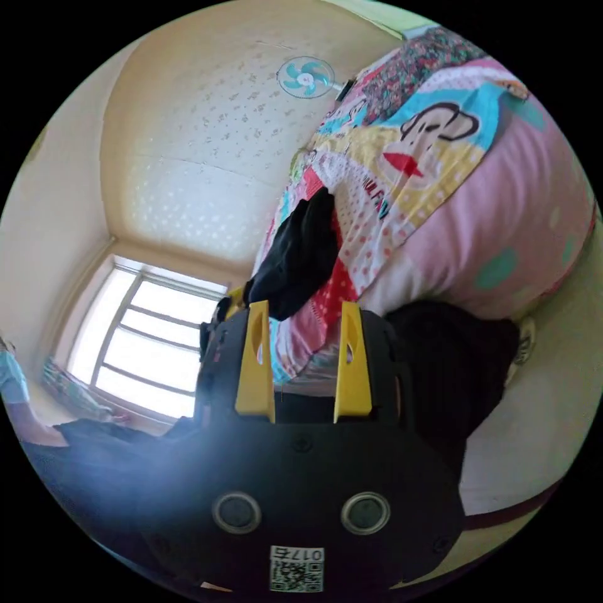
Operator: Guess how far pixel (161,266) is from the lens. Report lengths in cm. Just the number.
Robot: 174.8
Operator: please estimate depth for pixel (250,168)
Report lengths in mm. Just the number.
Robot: 1196
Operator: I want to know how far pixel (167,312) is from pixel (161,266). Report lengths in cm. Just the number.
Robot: 58.2
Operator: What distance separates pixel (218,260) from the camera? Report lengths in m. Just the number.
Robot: 2.042
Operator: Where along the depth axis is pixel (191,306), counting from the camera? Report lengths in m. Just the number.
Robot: 1.923
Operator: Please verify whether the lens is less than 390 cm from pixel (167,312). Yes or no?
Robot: yes
